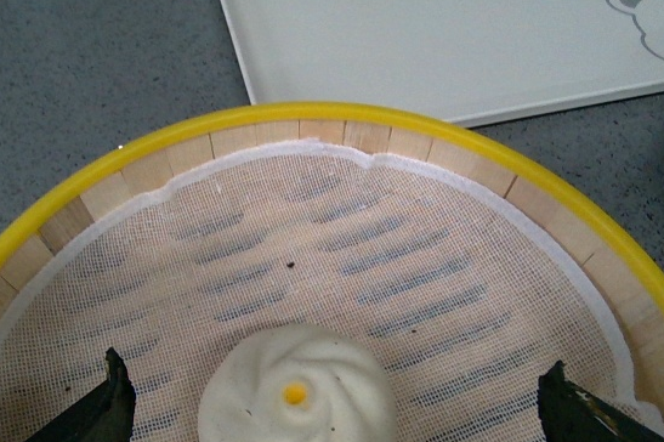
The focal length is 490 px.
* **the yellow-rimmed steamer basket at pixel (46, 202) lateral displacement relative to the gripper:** 0.09 m left
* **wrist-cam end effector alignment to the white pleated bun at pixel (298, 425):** 0.01 m left; 0.02 m down
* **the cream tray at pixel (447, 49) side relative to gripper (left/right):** right
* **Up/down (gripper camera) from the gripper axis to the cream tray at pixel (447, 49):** up
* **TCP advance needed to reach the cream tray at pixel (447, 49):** 0.26 m
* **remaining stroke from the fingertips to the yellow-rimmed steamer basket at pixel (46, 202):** 0.07 m
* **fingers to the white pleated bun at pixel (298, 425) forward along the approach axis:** 0.01 m
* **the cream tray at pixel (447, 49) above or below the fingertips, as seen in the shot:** above
